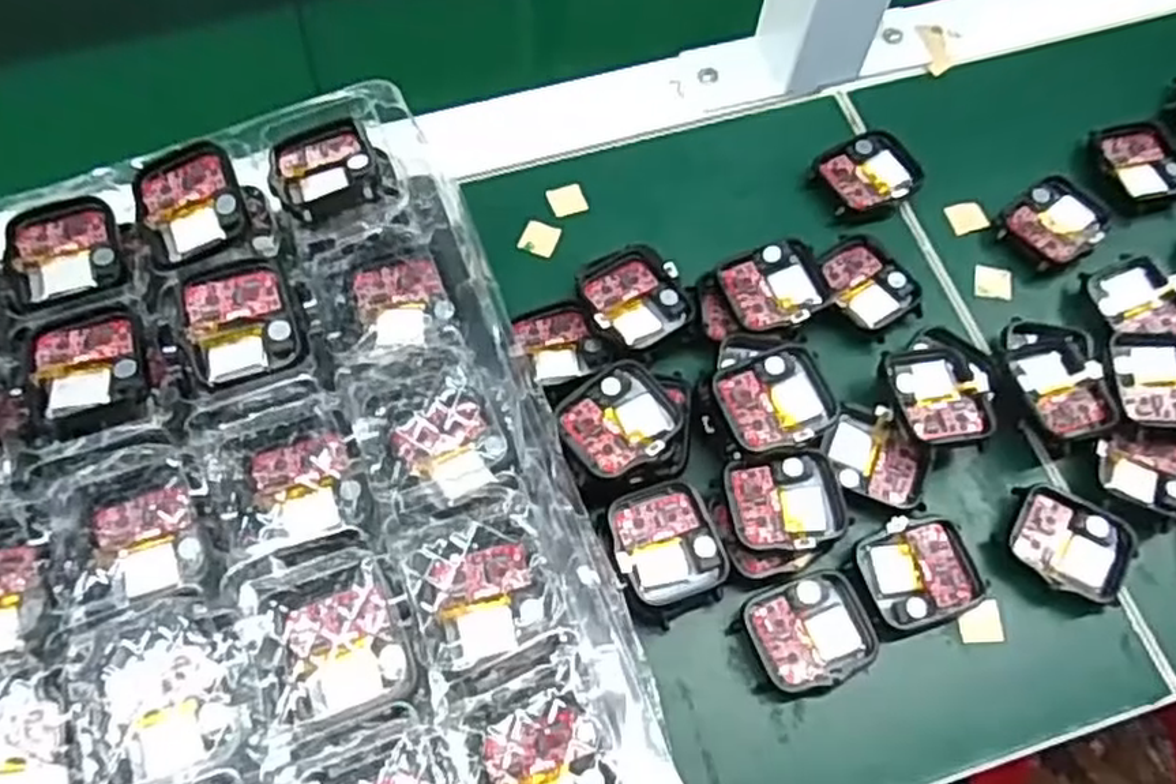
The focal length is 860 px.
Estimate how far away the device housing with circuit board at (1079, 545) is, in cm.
32.9
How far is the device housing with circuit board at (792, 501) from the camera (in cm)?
32.4
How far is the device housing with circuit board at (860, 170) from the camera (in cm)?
39.6
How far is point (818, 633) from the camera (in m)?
0.310
